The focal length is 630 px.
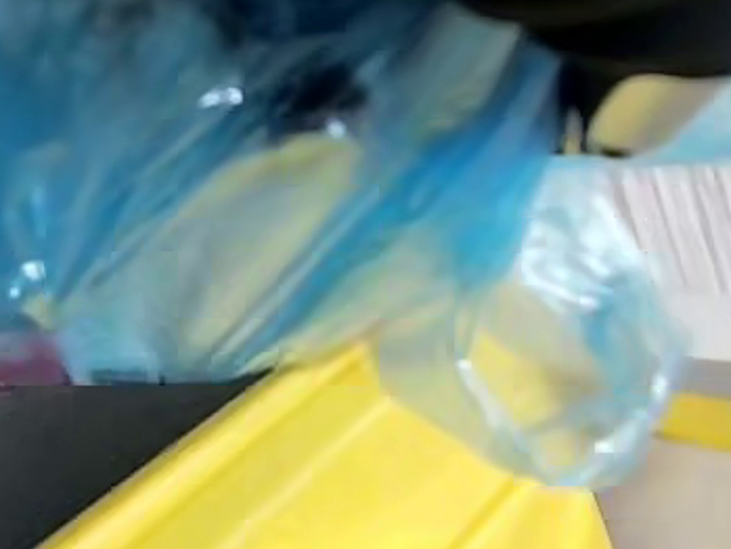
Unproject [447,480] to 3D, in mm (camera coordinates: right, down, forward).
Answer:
(31, 80, 260)

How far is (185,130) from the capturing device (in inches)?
3.53

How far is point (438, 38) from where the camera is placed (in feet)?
0.260

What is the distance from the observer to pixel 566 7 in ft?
0.218

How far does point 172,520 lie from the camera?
0.196 metres

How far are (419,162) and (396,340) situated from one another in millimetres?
98

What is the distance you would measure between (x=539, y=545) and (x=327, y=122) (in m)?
0.268

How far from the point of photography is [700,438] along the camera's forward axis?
0.333m

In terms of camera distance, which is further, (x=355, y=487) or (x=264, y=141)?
(x=355, y=487)

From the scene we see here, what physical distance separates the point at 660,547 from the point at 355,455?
0.790 ft

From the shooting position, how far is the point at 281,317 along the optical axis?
111 millimetres

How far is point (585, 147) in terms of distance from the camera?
0.089m

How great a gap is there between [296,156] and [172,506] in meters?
0.152

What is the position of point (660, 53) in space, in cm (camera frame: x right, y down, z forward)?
(2.9, -2.3, 6.8)

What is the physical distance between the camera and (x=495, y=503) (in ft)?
0.916

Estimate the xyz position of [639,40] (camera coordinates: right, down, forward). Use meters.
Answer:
(0.027, -0.024, 0.068)

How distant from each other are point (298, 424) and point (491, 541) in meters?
0.105

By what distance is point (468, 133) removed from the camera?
87 millimetres

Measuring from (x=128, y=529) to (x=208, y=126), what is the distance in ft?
0.500

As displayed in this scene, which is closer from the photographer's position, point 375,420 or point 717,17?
point 717,17
